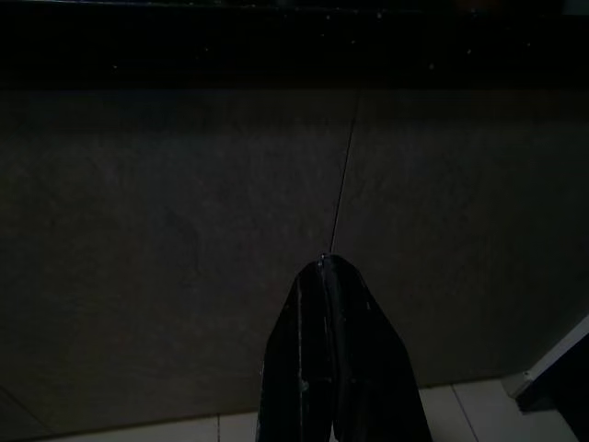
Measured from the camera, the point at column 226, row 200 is 38.0 cm away.
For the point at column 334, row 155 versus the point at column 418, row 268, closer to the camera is the point at column 334, row 155.
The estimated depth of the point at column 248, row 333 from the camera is 54.5 cm.
